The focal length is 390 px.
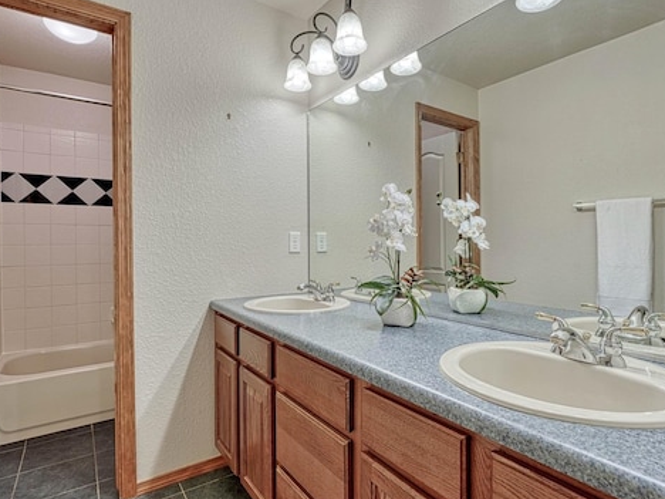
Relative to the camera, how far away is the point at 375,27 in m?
1.79

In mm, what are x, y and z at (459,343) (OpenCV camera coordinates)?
(358, 261, 1080)

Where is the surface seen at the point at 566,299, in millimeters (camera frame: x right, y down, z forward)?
(675, 142, 1099)

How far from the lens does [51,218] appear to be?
117 inches

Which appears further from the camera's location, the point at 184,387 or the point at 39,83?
the point at 39,83

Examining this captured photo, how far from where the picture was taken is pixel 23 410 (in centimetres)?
225

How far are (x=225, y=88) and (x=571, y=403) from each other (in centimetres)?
194

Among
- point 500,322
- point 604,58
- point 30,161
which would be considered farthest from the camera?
point 30,161

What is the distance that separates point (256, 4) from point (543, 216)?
1.83m

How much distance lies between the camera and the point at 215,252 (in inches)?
76.9

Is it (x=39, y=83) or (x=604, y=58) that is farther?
(x=39, y=83)

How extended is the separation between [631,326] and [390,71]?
137cm

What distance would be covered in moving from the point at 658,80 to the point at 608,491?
0.90 meters

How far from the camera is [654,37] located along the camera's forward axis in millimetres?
887

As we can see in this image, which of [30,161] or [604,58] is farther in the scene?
[30,161]

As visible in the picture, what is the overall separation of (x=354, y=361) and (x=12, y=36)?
2.93m

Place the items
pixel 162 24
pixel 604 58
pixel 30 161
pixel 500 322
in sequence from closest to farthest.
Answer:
1. pixel 604 58
2. pixel 500 322
3. pixel 162 24
4. pixel 30 161

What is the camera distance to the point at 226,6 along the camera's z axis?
1973mm

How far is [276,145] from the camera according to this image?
2.14 metres

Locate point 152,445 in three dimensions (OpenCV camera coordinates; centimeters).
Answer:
(-81, 88, 180)

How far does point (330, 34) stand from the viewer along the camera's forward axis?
81.9 inches

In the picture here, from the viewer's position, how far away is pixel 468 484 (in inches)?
27.1

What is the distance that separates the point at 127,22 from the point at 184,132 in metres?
0.50
